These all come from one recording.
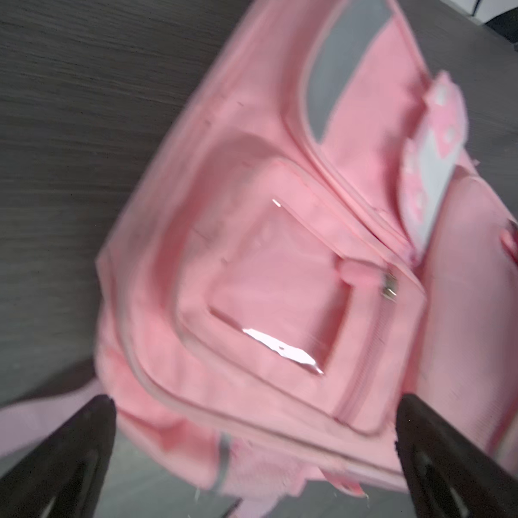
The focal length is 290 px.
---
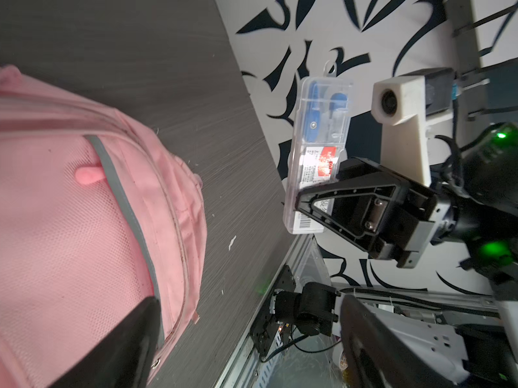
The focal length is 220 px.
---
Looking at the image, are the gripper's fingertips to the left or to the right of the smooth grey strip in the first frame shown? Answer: Left
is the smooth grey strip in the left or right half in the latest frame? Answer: Left
